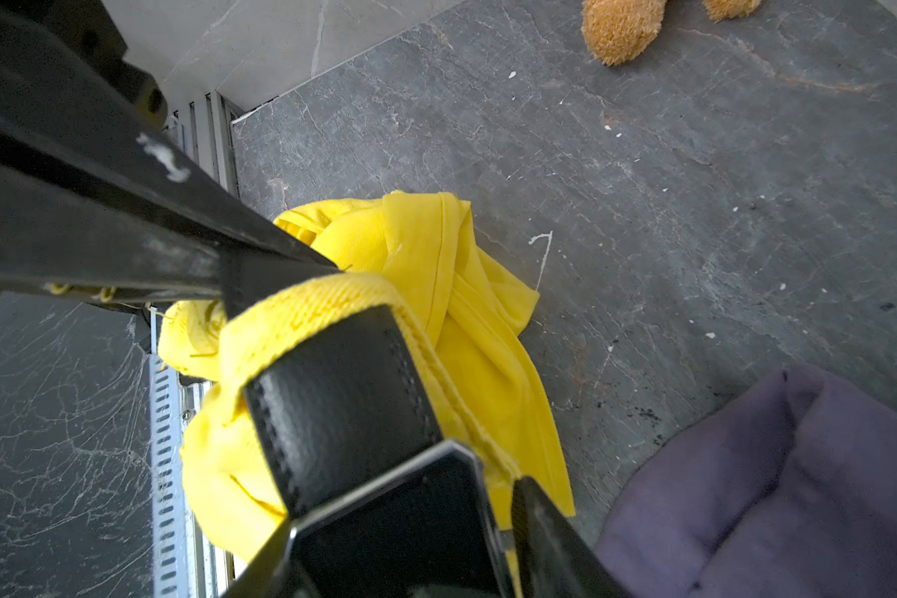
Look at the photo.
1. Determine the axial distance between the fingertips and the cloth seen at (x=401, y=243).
202 millimeters.
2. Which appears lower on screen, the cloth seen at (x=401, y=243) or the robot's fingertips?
The robot's fingertips.
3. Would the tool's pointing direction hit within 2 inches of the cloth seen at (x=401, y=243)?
Yep.
